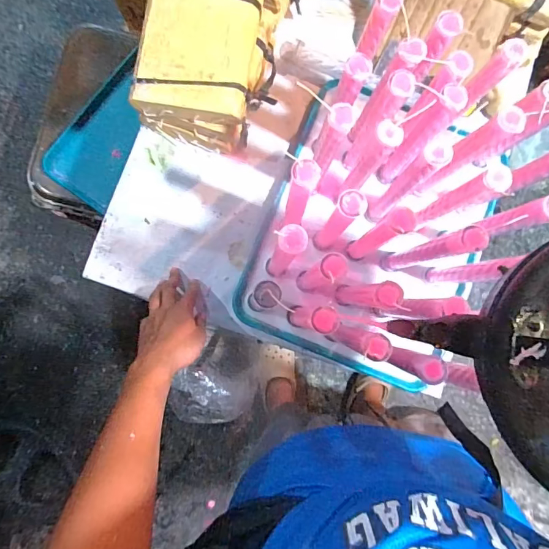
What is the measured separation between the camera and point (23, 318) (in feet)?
4.681

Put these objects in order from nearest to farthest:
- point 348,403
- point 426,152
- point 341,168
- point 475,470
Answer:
point 426,152 < point 475,470 < point 341,168 < point 348,403

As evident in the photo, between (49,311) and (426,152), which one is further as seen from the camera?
(49,311)

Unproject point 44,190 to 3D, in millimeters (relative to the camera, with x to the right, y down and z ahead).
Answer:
(-560, -207, 1031)

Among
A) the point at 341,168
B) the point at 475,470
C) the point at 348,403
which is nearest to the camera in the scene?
the point at 475,470

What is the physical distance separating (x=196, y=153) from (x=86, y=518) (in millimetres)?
540

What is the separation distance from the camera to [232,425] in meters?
1.398

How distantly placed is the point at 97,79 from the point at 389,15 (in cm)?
79.1

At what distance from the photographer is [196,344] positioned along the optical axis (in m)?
0.593

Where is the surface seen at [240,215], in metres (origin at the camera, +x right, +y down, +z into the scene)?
(-0.058, -0.101, 0.717)

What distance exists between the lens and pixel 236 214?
71.7 cm

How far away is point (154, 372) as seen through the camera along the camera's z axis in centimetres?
51.9

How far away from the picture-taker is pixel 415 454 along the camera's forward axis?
533 millimetres

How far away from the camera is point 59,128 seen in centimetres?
99.3

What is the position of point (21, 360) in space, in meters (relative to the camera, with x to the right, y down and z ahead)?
(-0.842, 0.284, 1.436)

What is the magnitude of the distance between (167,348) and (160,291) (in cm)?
12.7

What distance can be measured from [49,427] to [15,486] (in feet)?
0.640

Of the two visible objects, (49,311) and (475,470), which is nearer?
(475,470)

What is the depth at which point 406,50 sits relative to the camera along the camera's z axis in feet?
1.507

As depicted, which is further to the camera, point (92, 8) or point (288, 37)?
point (92, 8)

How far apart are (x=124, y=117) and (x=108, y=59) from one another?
0.462ft

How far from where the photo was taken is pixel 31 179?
1027 mm

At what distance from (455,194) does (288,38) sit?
0.423m
